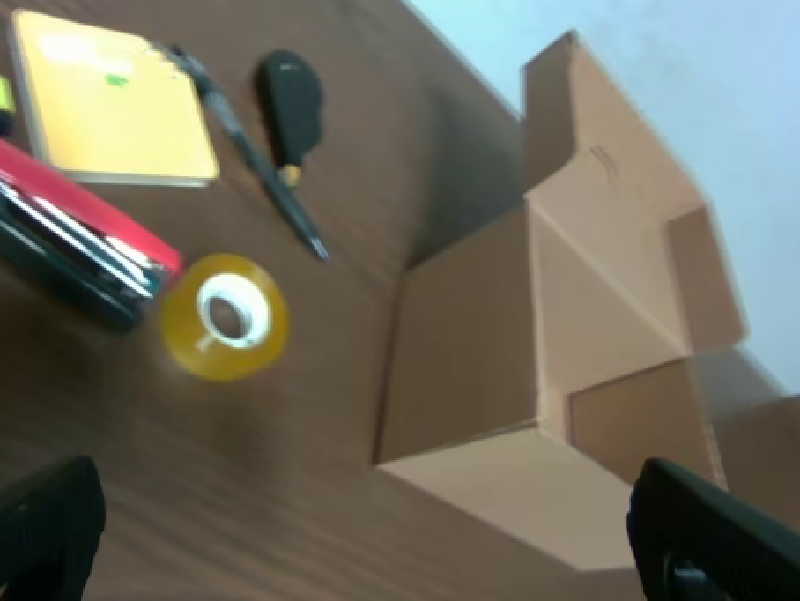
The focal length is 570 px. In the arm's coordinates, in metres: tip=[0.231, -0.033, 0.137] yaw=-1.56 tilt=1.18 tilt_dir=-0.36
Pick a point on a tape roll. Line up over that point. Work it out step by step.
Tape roll: at (222, 355)
Where the gripper would land: (58, 566)
Error right in the picture ≈ 0.039 m
Error up in the picture ≈ 0.085 m
Picture right, in the arm's axes = (cos(yaw), sin(yaw)) = (cos(-1.56), sin(-1.56)) = (0.011, -1.000)
Picture up, in the arm's axes = (-sin(yaw), cos(yaw)) = (1.000, 0.011)
Move = error right × picture right + error up × picture up = 0.039 × (0.011, -1.000) + 0.085 × (1.000, 0.011) = (0.085, -0.038) m
Target = tip + move = (0.231, -0.033) + (0.085, -0.038) = (0.316, -0.071) m
Length of the move = √(0.085² + (-0.038)²) = 0.093 m
Lined up before the move (within 0.02 m)? 0.093 ≥ 0.02, so no
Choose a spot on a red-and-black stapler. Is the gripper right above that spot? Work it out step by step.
Red-and-black stapler: at (69, 240)
Where the gripper would land: (58, 566)
Error right in the picture ≈ -0.033 m
Error up in the picture ≈ 0.109 m
Picture right, in the arm's axes = (cos(yaw), sin(yaw)) = (cos(-1.56), sin(-1.56)) = (0.011, -1.000)
Picture up, in the arm's axes = (-sin(yaw), cos(yaw)) = (1.000, 0.011)
Move = error right × picture right + error up × picture up = -0.033 × (0.011, -1.000) + 0.109 × (1.000, 0.011) = (0.109, 0.034) m
Target = tip + move = (0.231, -0.033) + (0.109, 0.034) = (0.340, 0.001) m
Length of the move = √(0.109² + 0.034²) = 0.114 m
Lined up (within 0.02 m)? 0.114 ≥ 0.02, so no
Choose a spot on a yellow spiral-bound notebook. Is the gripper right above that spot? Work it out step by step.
Yellow spiral-bound notebook: at (108, 99)
Where the gripper would land: (58, 566)
Error right in the picture ≈ -0.038 m, after correcting for the viewing angle (in raw pixels, the point is right of the landing spot)
Error up in the picture ≈ 0.189 m
Picture right, in the arm's axes = (cos(yaw), sin(yaw)) = (cos(-1.56), sin(-1.56)) = (0.011, -1.000)
Picture up, in the arm's axes = (-sin(yaw), cos(yaw)) = (1.000, 0.011)
Move = error right × picture right + error up × picture up = -0.038 × (0.011, -1.000) + 0.189 × (1.000, 0.011) = (0.189, 0.040) m
Target = tip + move = (0.231, -0.033) + (0.189, 0.040) = (0.420, 0.007) m
Length of the move = √(0.189² + 0.040²) = 0.193 m
Lined up (within 0.02 m)? 0.193 ≥ 0.02, so no
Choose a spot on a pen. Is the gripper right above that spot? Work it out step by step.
Pen: at (184, 60)
Where the gripper would land: (58, 566)
Error right in the picture ≈ -0.011 m, after correcting for the viewing angle (in raw pixels, the point is right of the landing spot)
Error up in the picture ≈ 0.244 m
Picture right, in the arm's axes = (cos(yaw), sin(yaw)) = (cos(-1.56), sin(-1.56)) = (0.011, -1.000)
Picture up, in the arm's axes = (-sin(yaw), cos(yaw)) = (1.000, 0.011)
Move = error right × picture right + error up × picture up = -0.011 × (0.011, -1.000) + 0.244 × (1.000, 0.011) = (0.244, 0.014) m
Target = tip + move = (0.231, -0.033) + (0.244, 0.014) = (0.475, -0.019) m
Length of the move = √(0.244² + 0.014²) = 0.244 m
Lined up (within 0.02 m)? 0.244 ≥ 0.02, so no
